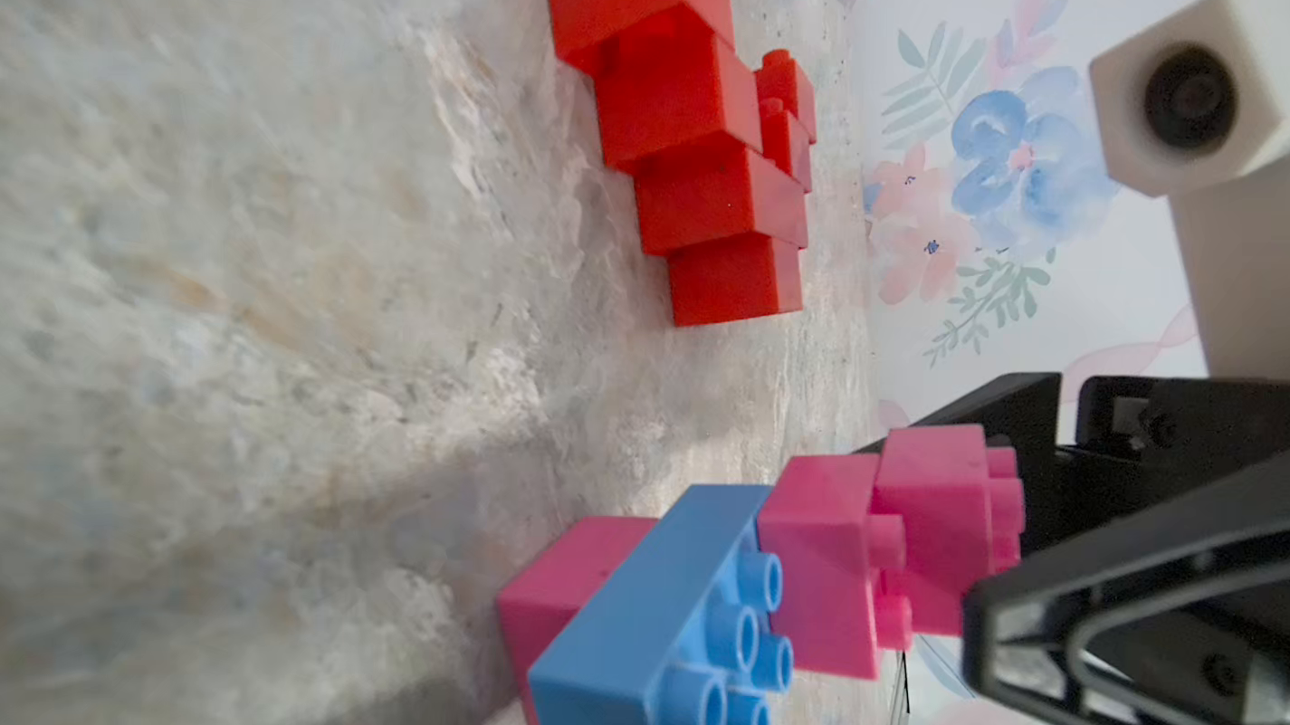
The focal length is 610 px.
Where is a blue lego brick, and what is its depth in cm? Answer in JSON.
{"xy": [639, 710], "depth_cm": 7.5}
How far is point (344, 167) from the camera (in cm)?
8.6
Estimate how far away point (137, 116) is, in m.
0.065
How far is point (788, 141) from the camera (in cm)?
18.9
